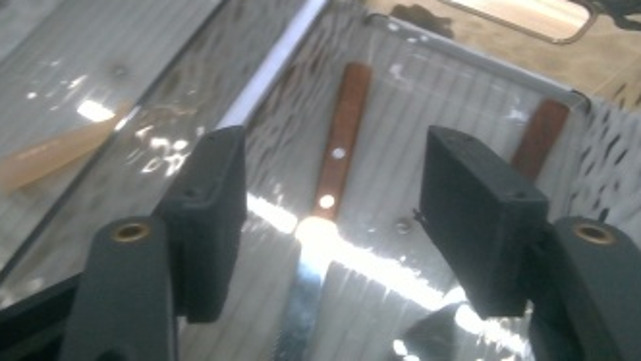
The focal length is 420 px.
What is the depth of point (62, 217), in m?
0.152
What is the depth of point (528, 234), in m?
0.069
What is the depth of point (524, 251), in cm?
7.0
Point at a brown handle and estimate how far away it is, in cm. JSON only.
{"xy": [350, 109], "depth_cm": 23.2}
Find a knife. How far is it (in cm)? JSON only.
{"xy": [315, 232], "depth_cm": 21.5}
